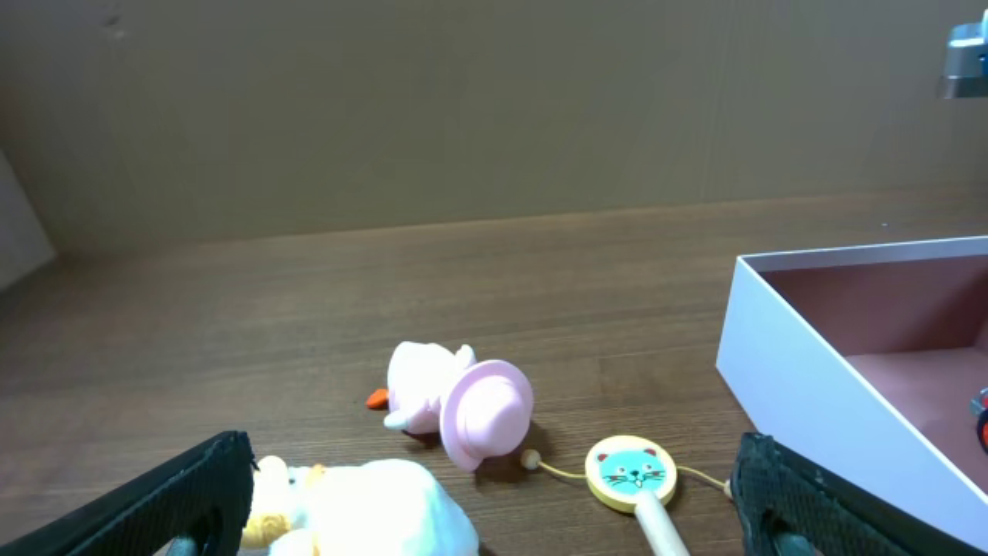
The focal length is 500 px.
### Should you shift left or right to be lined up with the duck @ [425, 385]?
Should be left.

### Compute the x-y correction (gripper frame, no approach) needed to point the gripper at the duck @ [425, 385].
You'd move 44 millimeters to the left and 125 millimeters down.

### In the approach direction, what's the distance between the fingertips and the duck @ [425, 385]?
About 182 millimeters, forward only.

